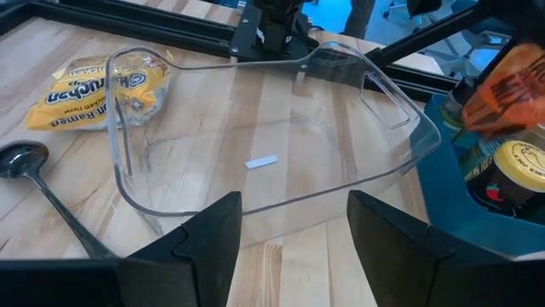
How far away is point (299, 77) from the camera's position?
443 millimetres

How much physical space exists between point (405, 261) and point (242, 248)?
0.197m

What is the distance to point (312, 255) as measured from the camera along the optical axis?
25.6 cm

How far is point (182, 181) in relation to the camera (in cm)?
27.9

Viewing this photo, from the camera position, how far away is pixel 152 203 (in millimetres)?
258

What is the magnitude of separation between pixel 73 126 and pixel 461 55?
2781 millimetres

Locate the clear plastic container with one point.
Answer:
(255, 146)

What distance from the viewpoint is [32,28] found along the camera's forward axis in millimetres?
395

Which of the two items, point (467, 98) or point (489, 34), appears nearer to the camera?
point (467, 98)

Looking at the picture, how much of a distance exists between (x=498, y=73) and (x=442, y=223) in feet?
0.518

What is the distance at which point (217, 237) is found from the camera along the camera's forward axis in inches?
2.78

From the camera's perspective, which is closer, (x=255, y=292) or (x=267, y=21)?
(x=255, y=292)

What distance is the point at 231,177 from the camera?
29.4 centimetres

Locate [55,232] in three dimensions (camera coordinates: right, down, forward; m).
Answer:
(-0.180, 0.063, 0.225)

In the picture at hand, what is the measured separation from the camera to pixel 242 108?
368mm

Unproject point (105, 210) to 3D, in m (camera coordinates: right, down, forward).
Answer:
(-0.151, 0.048, 0.245)

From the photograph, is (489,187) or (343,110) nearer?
(489,187)

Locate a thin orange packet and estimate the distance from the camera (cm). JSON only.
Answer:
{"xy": [503, 85], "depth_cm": 26.0}

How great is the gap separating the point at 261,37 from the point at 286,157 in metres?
0.212
